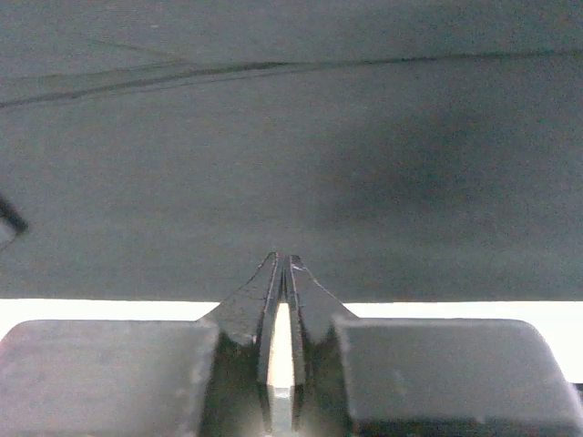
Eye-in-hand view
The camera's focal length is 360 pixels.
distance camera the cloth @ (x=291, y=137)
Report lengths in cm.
approx. 17.8 centimetres
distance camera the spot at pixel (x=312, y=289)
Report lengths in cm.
approx. 10.1 centimetres
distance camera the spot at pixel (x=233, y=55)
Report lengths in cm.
approx. 16.4 centimetres
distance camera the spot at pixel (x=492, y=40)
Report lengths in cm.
approx. 14.8 centimetres
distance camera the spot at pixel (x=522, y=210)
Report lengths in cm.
approx. 17.9 centimetres
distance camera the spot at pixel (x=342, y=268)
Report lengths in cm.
approx. 20.8 centimetres
